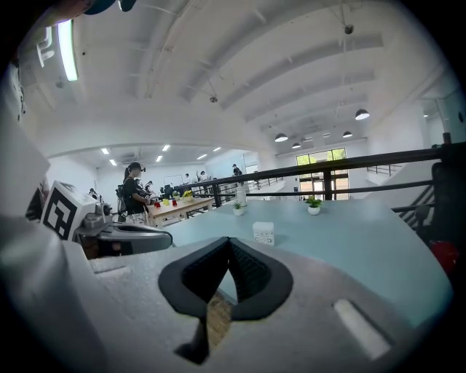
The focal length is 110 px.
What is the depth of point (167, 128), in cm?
266.2
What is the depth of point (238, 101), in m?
3.663
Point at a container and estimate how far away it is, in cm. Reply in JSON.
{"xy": [263, 234], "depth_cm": 36.1}
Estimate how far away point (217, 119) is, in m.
3.853
